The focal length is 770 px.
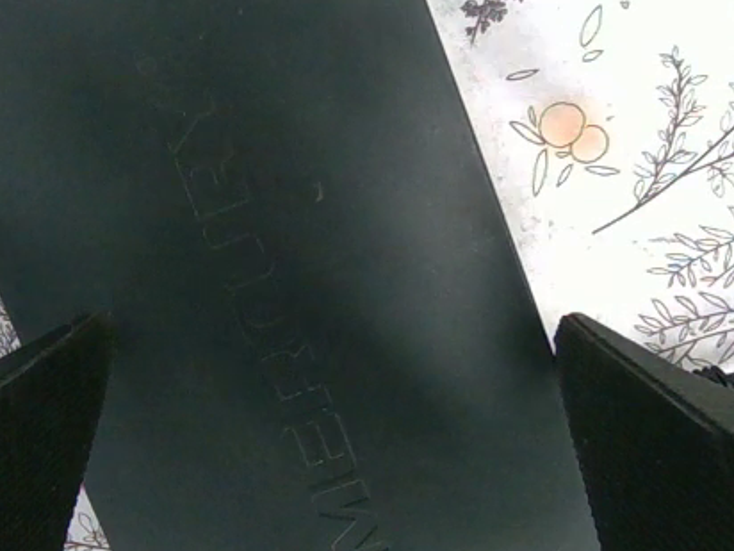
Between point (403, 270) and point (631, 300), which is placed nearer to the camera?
point (403, 270)

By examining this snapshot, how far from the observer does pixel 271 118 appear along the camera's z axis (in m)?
0.144

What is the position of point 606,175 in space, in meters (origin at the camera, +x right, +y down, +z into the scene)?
(0.053, -0.022, 0.170)

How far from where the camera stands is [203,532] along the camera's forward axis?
6.29 inches

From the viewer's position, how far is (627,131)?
0.553 ft

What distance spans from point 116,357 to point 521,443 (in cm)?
8.2

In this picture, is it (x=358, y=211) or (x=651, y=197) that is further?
(x=651, y=197)

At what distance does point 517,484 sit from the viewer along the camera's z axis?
0.515ft

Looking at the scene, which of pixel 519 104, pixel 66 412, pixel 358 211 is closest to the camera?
pixel 66 412

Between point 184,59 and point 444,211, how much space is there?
0.057 m

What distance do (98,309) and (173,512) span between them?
0.045m

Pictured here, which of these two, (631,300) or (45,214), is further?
(631,300)

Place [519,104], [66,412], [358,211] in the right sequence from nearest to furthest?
1. [66,412]
2. [358,211]
3. [519,104]

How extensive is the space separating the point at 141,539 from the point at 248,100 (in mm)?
92

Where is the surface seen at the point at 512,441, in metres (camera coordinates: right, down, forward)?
(0.029, 0.033, 0.155)

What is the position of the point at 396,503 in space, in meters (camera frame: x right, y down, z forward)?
(0.006, 0.046, 0.158)

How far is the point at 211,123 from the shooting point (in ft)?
0.475

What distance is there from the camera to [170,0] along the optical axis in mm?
140

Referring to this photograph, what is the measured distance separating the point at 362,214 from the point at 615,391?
5.6cm

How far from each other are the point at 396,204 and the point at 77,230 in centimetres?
6.3

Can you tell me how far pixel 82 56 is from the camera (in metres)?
0.142

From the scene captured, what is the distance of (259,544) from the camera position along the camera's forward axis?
0.160 metres

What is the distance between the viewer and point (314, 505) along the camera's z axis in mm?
158
